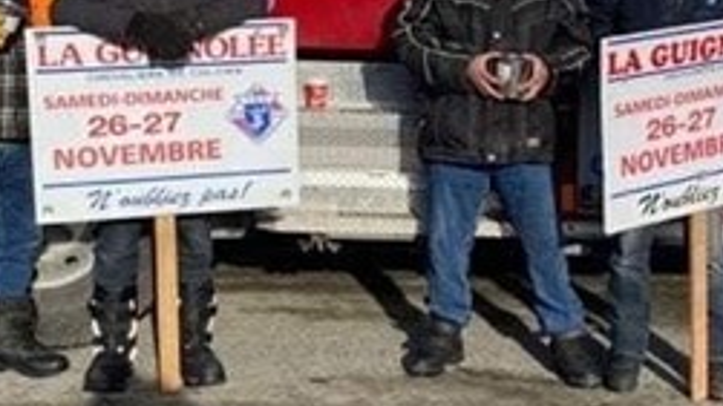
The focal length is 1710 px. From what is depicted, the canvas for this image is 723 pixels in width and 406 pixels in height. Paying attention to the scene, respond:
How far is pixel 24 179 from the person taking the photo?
588cm

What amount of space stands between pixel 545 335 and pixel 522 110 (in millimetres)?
849

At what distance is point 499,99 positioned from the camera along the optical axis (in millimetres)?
5730

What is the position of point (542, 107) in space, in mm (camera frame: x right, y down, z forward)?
(621, -325, 5814)

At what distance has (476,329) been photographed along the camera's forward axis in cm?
682

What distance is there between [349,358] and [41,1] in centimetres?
173

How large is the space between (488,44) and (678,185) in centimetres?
80

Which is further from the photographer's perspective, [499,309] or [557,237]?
[499,309]

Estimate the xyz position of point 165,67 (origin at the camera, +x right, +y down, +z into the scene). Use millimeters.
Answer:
(-652, -451, 5684)

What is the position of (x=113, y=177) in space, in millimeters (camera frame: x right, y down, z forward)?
(-821, -87, 5684)

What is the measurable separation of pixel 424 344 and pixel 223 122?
1091mm

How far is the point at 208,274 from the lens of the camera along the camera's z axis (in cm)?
597

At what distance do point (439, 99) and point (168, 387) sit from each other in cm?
135

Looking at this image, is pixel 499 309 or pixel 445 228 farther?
pixel 499 309

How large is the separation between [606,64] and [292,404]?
154 cm

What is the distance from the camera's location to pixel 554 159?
6.11 metres

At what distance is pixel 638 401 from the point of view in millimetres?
5790

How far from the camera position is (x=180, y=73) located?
18.8ft

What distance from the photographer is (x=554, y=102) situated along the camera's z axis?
6.10m

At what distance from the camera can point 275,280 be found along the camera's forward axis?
774cm
